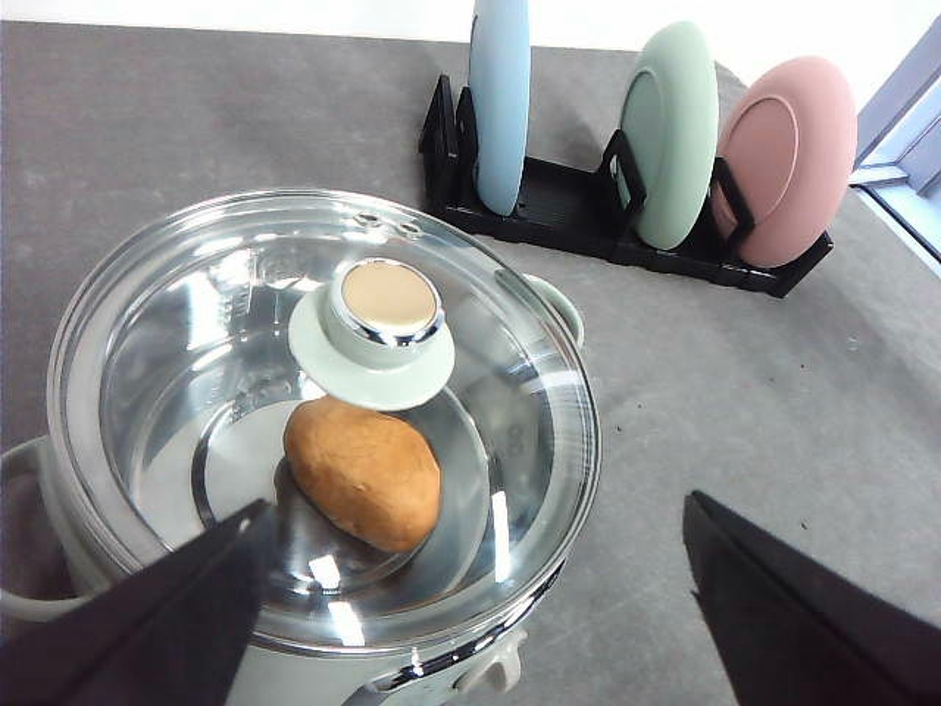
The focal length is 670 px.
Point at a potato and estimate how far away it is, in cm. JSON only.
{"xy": [363, 466], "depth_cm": 32.7}
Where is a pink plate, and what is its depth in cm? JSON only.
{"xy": [788, 136], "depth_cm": 61.2}
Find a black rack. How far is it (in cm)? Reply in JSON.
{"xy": [569, 209], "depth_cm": 68.9}
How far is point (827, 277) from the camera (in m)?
0.80
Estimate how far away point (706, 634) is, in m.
0.45
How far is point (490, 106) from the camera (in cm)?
52.3
